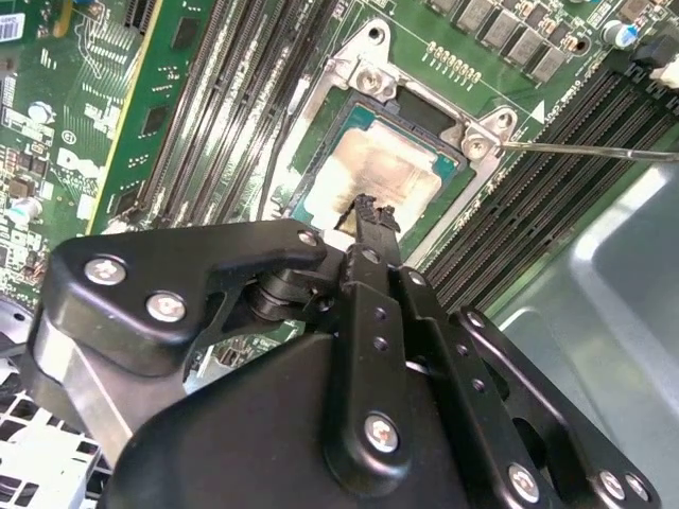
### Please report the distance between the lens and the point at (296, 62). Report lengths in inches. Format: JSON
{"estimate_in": 5.6}

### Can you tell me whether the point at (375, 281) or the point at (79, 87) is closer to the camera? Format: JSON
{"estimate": "point at (375, 281)"}

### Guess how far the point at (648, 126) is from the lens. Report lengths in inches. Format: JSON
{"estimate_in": 6.0}

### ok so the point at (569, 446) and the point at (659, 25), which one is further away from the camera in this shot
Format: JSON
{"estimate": "point at (659, 25)"}

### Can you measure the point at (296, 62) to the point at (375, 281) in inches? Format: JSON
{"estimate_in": 3.2}

